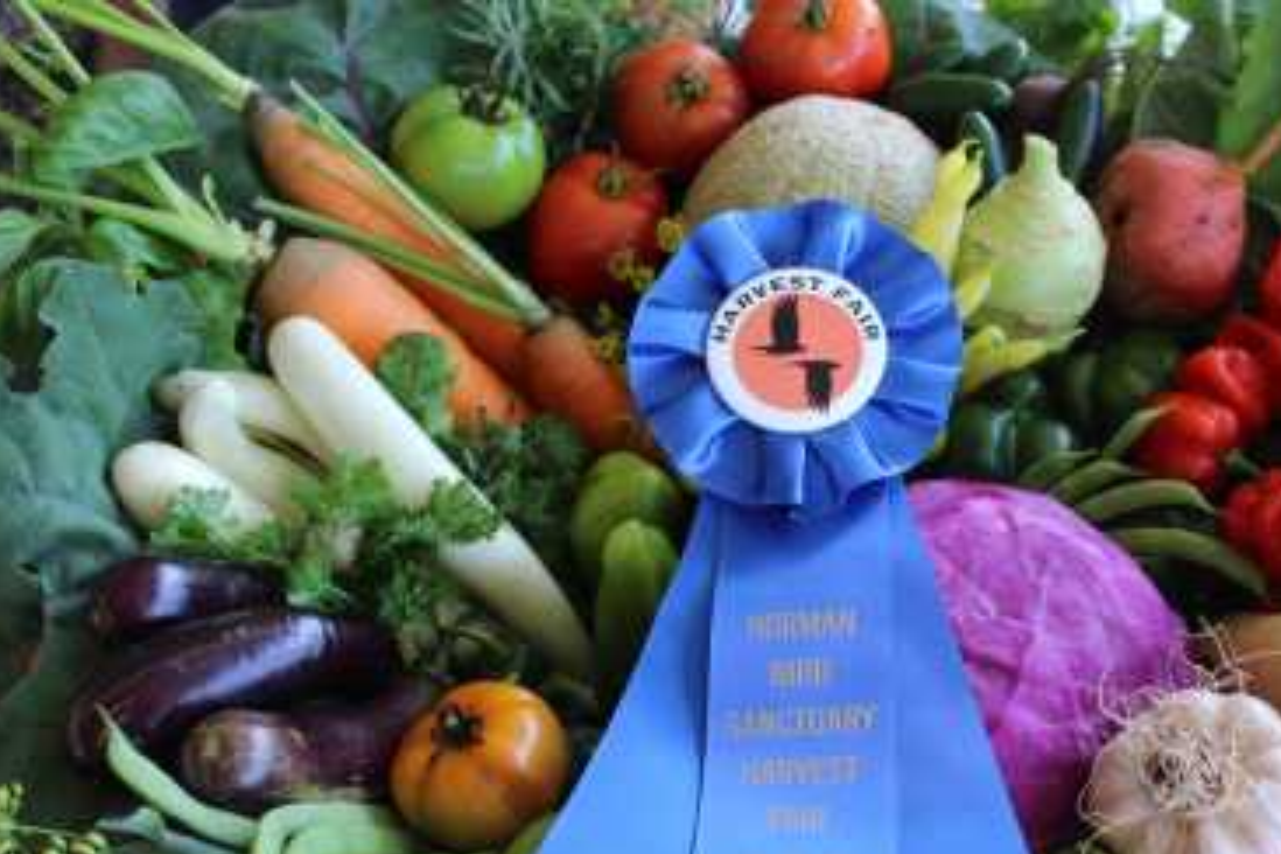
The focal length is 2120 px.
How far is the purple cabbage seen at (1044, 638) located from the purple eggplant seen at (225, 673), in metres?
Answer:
Around 0.259 m, point to point.
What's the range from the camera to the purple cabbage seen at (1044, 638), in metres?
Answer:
0.691 m.
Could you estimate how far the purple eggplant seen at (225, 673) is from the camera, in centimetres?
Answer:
I'd estimate 64.7 cm.
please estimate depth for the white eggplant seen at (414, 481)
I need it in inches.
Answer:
It's about 29.0 in away.
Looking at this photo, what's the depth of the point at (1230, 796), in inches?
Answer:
Somewhere near 24.7 in.
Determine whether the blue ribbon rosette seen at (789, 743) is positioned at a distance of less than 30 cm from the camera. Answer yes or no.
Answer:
No
